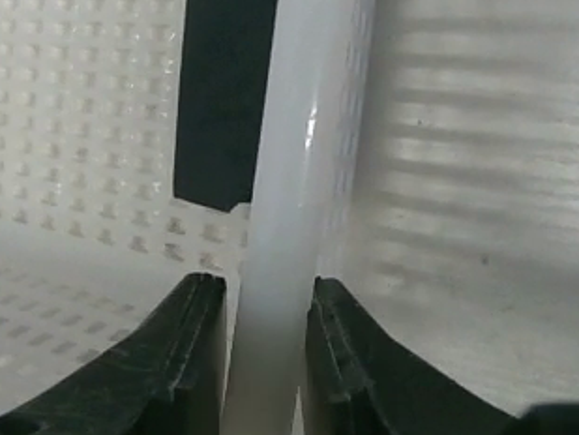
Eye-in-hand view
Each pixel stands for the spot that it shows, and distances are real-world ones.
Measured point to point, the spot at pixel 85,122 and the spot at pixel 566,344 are 0.192 m apart.
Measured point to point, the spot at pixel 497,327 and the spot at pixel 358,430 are 0.146 m apart.
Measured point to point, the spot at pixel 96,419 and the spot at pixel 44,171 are 0.245 m apart.
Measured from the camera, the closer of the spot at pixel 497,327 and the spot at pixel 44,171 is the spot at pixel 497,327.
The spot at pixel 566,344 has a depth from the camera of 0.202 m.
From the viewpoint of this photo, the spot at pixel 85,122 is 0.289 m away.
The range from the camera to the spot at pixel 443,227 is 0.216 m.
